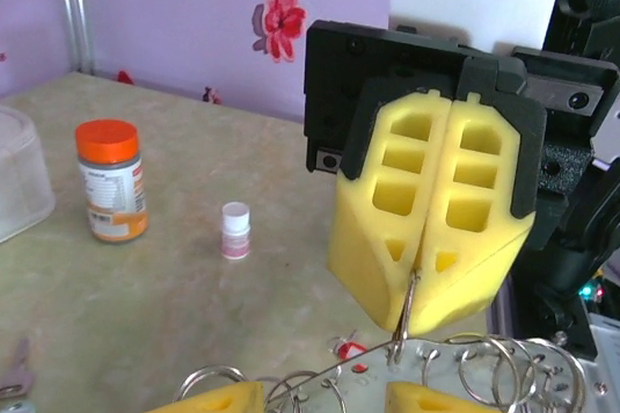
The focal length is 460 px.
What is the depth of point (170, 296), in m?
0.40
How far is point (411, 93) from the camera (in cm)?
13.2
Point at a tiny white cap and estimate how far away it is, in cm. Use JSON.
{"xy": [234, 210], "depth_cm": 43.0}
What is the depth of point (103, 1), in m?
0.77
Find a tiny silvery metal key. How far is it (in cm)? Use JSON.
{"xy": [15, 383], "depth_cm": 31.2}
